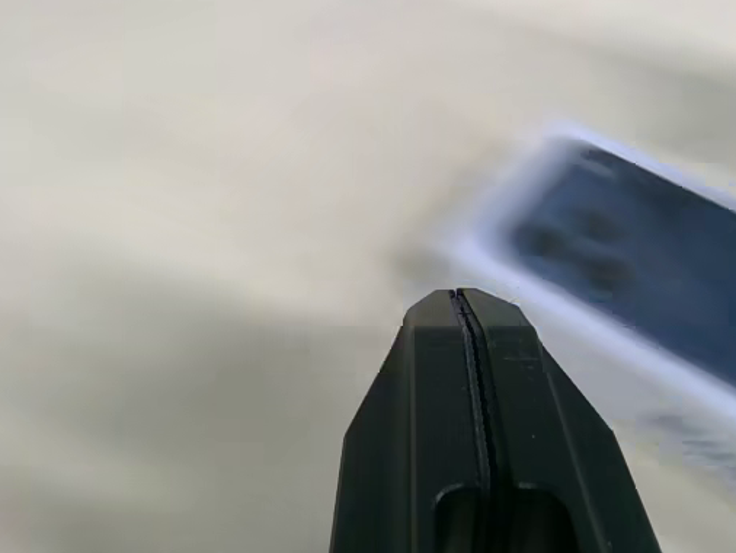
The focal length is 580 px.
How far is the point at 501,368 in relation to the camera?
0.225 feet

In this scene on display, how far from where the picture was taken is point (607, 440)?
6.3cm

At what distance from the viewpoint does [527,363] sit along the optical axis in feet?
0.229

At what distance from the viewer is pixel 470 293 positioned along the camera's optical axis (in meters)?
0.088

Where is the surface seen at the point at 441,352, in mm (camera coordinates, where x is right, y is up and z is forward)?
(9, -10, 72)

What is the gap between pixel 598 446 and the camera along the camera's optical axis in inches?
2.44

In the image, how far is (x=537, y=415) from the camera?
0.208 feet

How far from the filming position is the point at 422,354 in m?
0.071

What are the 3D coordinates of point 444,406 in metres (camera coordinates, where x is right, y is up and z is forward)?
(0.009, -0.015, 0.065)

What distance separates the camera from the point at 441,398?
0.216 feet

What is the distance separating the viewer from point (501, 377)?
67 mm

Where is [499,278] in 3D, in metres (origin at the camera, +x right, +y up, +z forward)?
(0.035, -0.001, 0.150)
